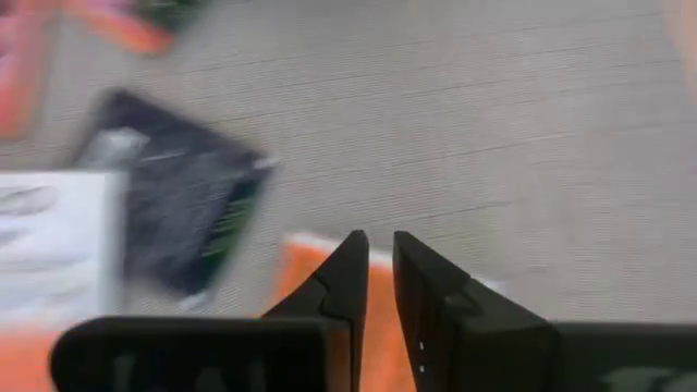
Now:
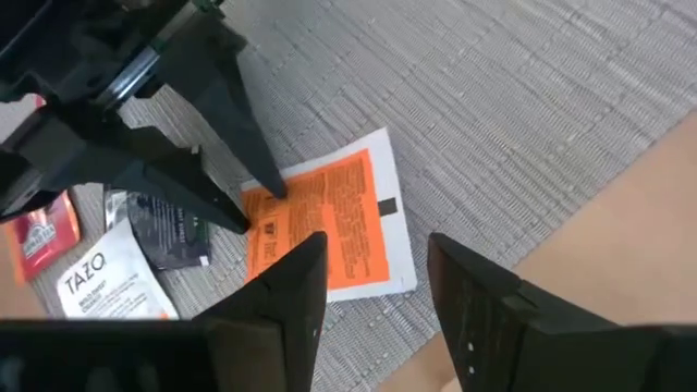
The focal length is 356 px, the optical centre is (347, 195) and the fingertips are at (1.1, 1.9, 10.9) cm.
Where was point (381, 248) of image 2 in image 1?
out of view
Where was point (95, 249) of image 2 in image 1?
[46, 179]
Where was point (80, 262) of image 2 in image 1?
[6, 178]
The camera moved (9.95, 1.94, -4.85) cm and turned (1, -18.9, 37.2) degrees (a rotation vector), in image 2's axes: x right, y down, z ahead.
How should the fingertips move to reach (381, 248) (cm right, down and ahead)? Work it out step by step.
Same point in image 1: out of view, so can't triangulate
Depth ≈ 14.5 cm
Right of the camera = (x − centre x) × depth ÷ focal length = (381 − 347) × 14.5 ÷ 356 = 1.4 cm
Down from the camera = (y − centre y) × depth ÷ focal length = (248 − 195) × 14.5 ÷ 356 = 2.2 cm
Offset = (right, down, depth) − fingertips = (1.4, 2.2, 14.5) − (1.1, 1.9, 10.9) = (0.3, 0.3, 3.6) cm
Between the fingers? no
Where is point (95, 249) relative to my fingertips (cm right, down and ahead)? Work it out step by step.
Same point in image 1: (46, 179)
Lens distortion: small
Without the rotation = (46, 179) rotated by (-1, 18.9, -37.2) degrees = (243, 308)
Disparity in x = 243 − 95 = 148 px
Pixels from centre = 243 − 347 = -104 px
Depth = (focal length × move right − pixels from centre × move ahead) ÷ disparity = (356 × 9.95 − (-104) × (-4.85)) ÷ 148 = (3542.2 − 504.4) ÷ 148 = 3037.8 ÷ 148 = 20.5 cm
Right of the camera ≈ -14.7 cm
Down from the camera ≈ 3.2 cm
Offset = (right, down, depth) − fingertips = (-14.7, 3.2, 20.5) − (1.1, 1.9, 10.9) = (-15.8, 1.3, 9.6) cm
Between the fingers? no
